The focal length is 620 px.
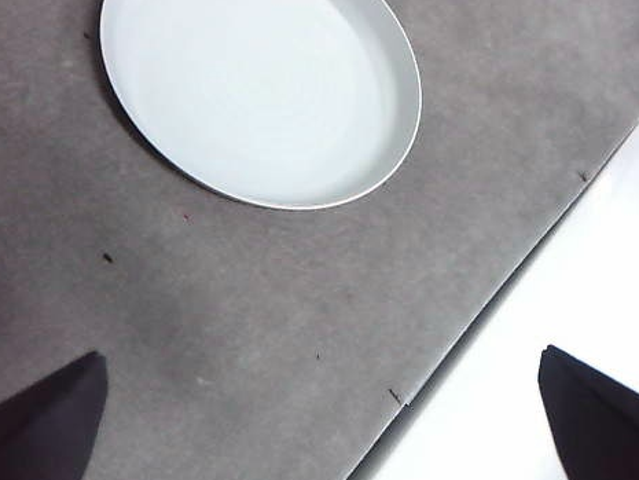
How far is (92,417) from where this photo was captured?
0.387ft

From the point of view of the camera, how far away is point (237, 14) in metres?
0.365

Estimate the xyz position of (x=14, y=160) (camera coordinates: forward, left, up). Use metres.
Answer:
(0.293, 0.142, 0.037)

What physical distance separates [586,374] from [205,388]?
216 mm

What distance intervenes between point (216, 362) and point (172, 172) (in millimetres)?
99

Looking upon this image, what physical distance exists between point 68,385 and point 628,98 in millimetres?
495

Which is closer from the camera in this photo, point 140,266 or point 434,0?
point 140,266

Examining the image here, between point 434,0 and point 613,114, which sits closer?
point 434,0

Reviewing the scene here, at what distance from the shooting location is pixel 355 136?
1.212 ft

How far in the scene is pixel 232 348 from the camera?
30.4 cm

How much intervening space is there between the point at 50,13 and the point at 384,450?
0.283 metres

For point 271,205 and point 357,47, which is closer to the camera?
point 271,205

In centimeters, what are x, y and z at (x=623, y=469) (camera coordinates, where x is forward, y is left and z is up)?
(9.4, -4.5, -3.4)

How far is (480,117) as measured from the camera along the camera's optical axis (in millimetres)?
419

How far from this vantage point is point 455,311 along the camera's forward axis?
360 millimetres

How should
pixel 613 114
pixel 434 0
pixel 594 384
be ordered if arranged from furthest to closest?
pixel 613 114 > pixel 434 0 > pixel 594 384

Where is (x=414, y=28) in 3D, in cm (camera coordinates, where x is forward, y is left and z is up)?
(42.3, -6.5, 14.5)

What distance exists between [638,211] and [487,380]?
194 millimetres

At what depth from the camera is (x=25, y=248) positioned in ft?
0.928

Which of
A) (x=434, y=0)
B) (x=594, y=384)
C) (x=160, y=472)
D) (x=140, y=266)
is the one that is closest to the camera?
(x=594, y=384)

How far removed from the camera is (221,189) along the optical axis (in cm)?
31.7

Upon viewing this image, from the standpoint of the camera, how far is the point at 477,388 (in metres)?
0.349
